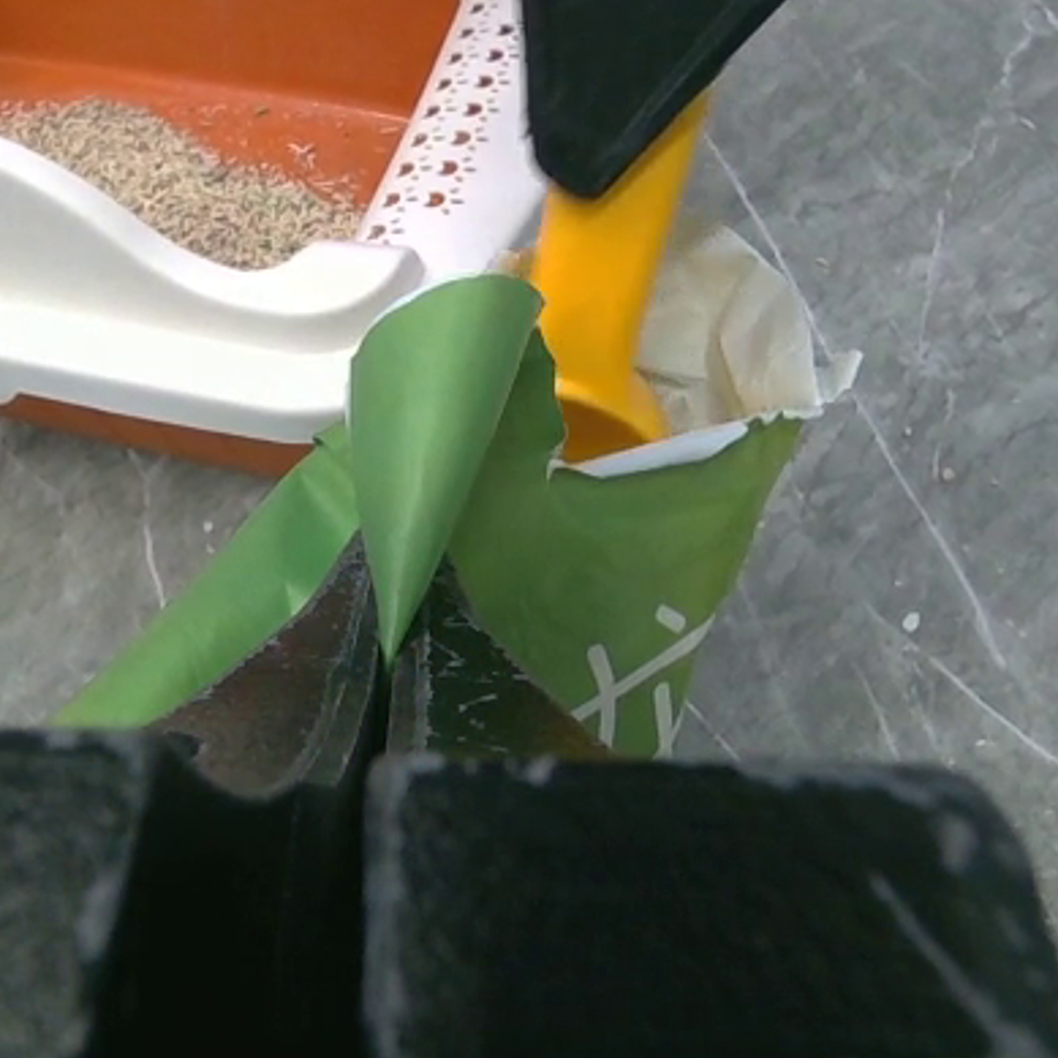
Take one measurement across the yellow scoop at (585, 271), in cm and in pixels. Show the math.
True size: about 2.4 cm
Edge pixels: (531, 265), (653, 280)
Size in the image = sqrt((653 - 531)^2 + (280 - 265)^2) = 123 px
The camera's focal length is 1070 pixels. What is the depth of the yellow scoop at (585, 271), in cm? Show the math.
Depth = focal length * true size / size in the image = 1070 * 2.4 / 123 = 20.9 cm
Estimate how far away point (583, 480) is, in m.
0.180
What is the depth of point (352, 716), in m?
0.083
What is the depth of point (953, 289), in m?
0.466
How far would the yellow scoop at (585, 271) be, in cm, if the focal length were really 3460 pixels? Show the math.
Depth = focal length * true size / size in the image = 3460 * 2.4 / 123 = 67.5 cm
